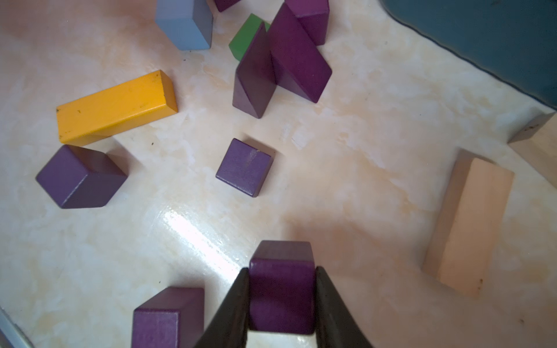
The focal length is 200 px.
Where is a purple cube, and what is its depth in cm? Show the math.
Position in the image: (281, 264)
Edges: (249, 286), (314, 287)
Span in the image = sqrt((314 - 249)^2 + (287 - 286)^2) = 65 px
Real span: about 2.7 cm
Distance from the camera = focal length * real span / span in the image = 200 * 2.7 / 65 = 8.3 cm
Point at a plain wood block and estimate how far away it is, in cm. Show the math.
Position in the image: (463, 242)
Edges: (449, 286), (488, 161)
Span in the image = sqrt((488 - 449)^2 + (286 - 161)^2) = 131 px
Real span: about 7.5 cm
Distance from the camera = focal length * real span / span in the image = 200 * 7.5 / 131 = 11.5 cm
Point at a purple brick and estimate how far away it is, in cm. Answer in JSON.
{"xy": [169, 317], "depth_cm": 11.0}
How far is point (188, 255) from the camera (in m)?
0.144
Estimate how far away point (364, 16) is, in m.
0.158
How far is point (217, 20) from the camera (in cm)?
17.0
